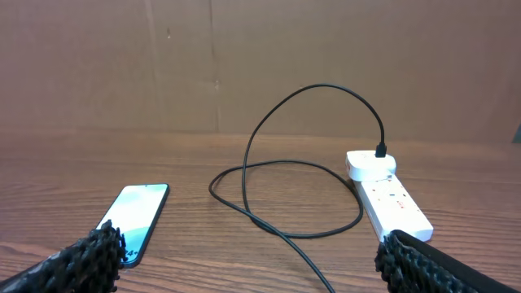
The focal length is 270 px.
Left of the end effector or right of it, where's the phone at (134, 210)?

left

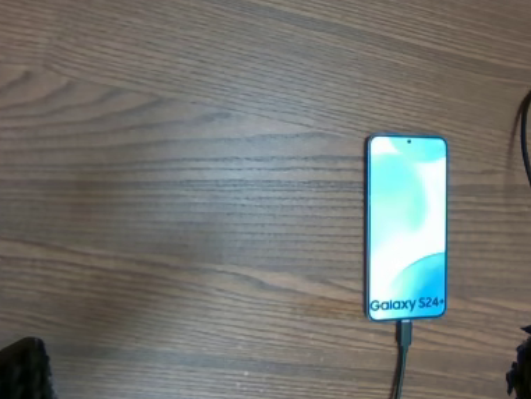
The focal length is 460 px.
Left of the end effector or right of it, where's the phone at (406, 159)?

right

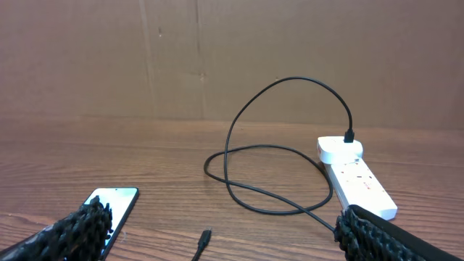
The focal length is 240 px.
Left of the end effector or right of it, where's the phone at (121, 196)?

left

